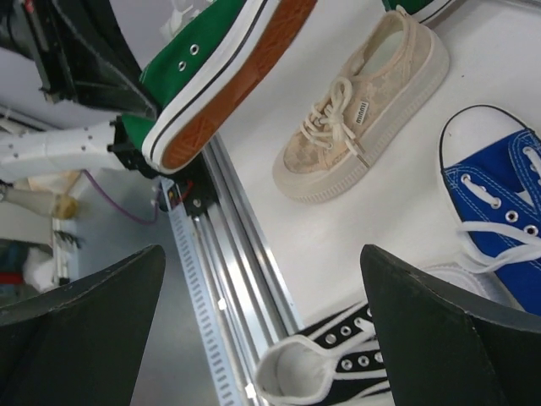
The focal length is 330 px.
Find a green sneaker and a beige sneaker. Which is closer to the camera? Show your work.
Green sneaker: at (224, 52), depth ≈ 26.7 cm
Beige sneaker: at (391, 75), depth ≈ 33.9 cm
Depths: 26.7 < 33.9
Closer: green sneaker
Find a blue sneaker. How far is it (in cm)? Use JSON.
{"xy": [489, 150], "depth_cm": 28.9}
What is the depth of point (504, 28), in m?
0.345
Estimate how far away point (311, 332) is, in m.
0.312
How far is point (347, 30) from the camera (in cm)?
47.2
